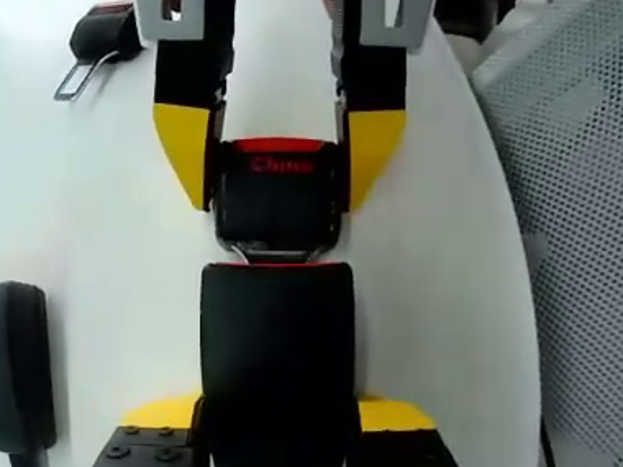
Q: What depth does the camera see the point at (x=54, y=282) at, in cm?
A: about 12.1 cm
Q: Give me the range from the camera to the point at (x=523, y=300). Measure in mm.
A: about 145 mm
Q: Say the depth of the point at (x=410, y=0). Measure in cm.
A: about 9.0 cm
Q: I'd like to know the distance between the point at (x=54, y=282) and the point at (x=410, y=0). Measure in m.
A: about 0.177 m
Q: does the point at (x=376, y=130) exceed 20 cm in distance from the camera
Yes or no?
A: no
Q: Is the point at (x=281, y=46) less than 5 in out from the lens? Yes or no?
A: no
